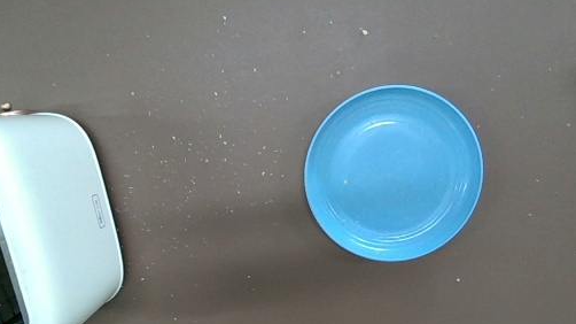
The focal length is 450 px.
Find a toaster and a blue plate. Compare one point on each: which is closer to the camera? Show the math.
Toaster: at (32, 238), depth ≈ 37.5 cm
Blue plate: at (392, 172), depth ≈ 51.1 cm
Comparison: 37.5 < 51.1
Answer: toaster
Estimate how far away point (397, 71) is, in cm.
49.7
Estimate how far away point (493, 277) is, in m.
0.541
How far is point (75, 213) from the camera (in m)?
0.437
